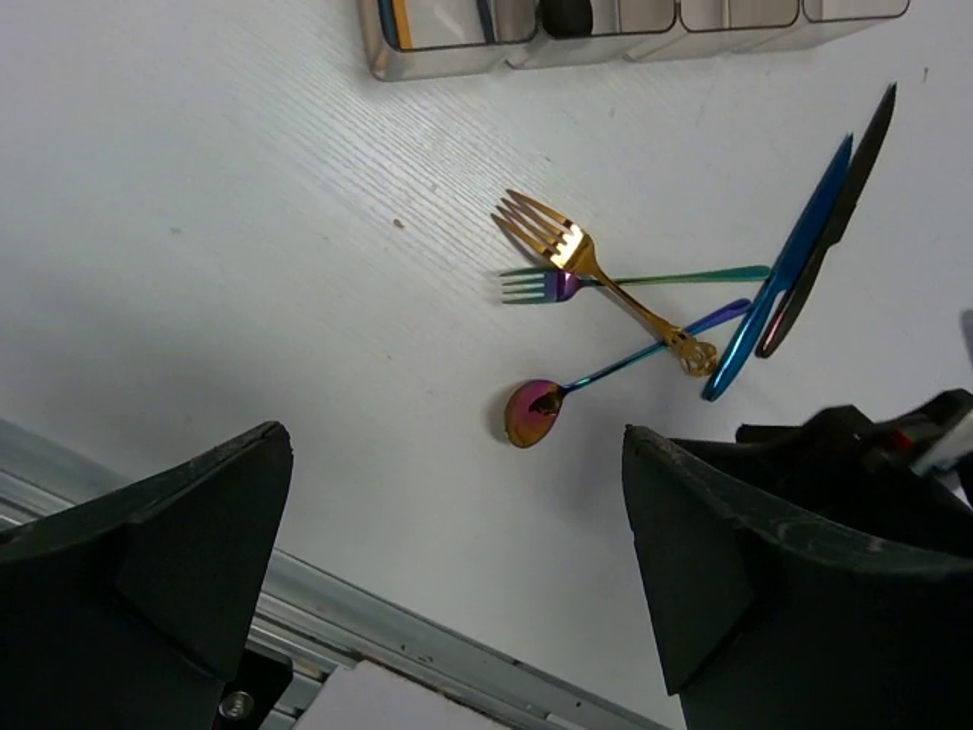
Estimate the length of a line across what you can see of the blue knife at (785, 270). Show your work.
Actual size: about 20.5 cm
Edge pixels: (712, 400), (851, 154)
Apparent size = sqrt((851 - 712)^2 + (400 - 154)^2) = 283 px
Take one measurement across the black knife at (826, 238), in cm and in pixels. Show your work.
Actual size: about 20.6 cm
Edge pixels: (768, 356), (895, 102)
Apparent size = sqrt((895 - 768)^2 + (356 - 102)^2) = 284 px
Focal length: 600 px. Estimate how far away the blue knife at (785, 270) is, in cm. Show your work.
Depth = focal length * actual size / apparent size = 600 * 20.5 / 283 = 43.5 cm
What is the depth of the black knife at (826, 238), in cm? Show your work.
Depth = focal length * actual size / apparent size = 600 * 20.6 / 284 = 43.5 cm
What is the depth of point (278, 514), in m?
0.14
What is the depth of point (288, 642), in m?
0.38
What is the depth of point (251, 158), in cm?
32.0
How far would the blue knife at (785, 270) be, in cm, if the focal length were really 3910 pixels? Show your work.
Depth = focal length * actual size / apparent size = 3910 * 20.5 / 283 = 283.2 cm
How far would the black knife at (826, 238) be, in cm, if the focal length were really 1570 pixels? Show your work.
Depth = focal length * actual size / apparent size = 1570 * 20.6 / 284 = 113.9 cm
